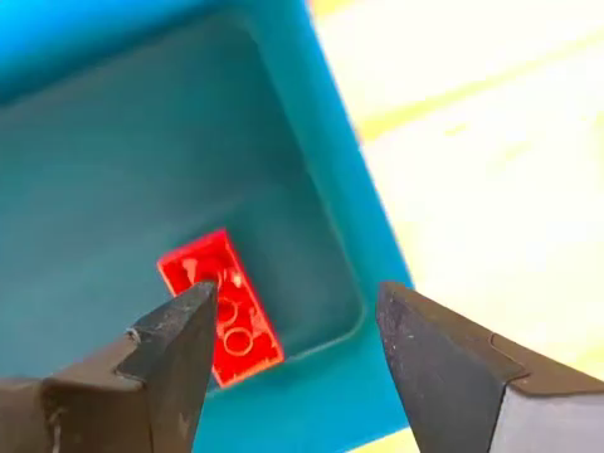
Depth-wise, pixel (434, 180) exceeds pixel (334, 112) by 7 cm.
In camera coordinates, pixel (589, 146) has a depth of 22 cm.
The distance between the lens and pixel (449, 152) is 21 cm.
